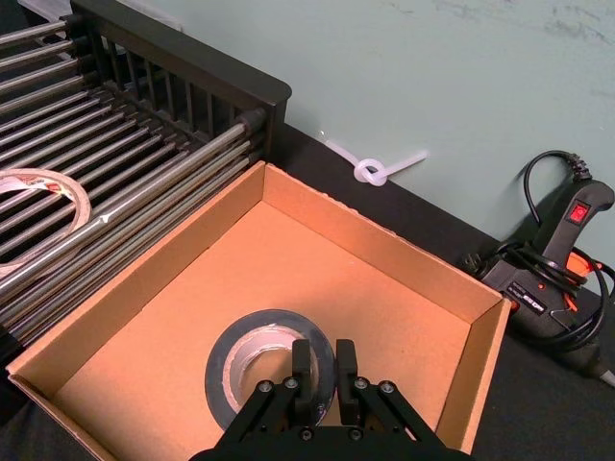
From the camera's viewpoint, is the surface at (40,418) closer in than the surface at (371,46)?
yes
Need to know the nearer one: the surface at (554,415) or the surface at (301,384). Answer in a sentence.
The surface at (301,384) is the nearer one.
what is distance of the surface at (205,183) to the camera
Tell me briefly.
Roughly 25.1 cm from the viewpoint.
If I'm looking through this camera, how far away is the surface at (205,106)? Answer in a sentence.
It's roughly 31.3 cm from the lens.
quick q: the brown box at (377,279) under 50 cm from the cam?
yes
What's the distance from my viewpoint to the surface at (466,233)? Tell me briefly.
Close to 32.0 cm.
